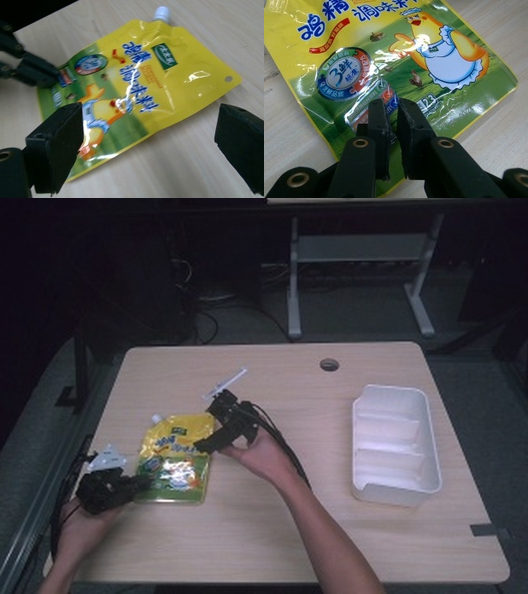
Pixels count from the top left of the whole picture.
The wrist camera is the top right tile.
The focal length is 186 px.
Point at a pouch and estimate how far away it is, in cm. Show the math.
Position in the image: (382, 55)
Opposite edges: (285, 79), (516, 79)
Apparent size = 516 − 285 = 231 px
Real size ≈ 16.6 cm
Depth = focal length × real size / apparent size = 186 × 16.6 / 231 = 13.4 cm
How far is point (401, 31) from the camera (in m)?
0.137
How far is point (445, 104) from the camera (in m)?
0.121
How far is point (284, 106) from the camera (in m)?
0.136
